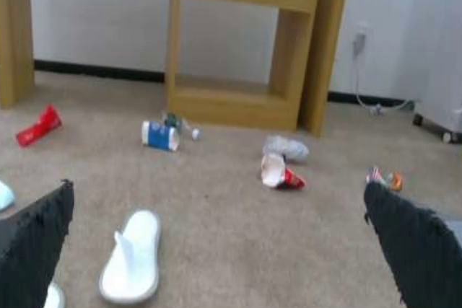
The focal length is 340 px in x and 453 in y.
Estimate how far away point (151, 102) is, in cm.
165.7
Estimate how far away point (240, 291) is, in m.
0.680
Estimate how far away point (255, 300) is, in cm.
66.4
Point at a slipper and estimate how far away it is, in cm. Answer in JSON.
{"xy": [128, 281], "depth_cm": 61.7}
